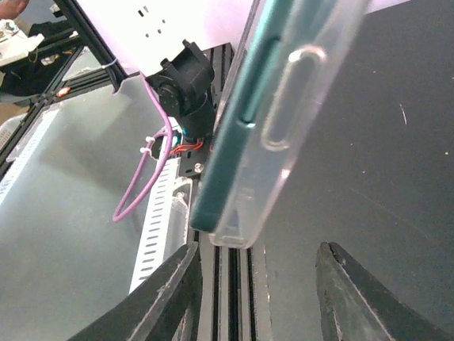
Query: Determine the left-right offset of the phone located at (318, 0) from the fingertips.
Result: 0.7 cm to the right
Query: How far above or below the gripper's pointing line is the phone located at (318, 0) in the wrist camera image?
Result: 7.2 cm up
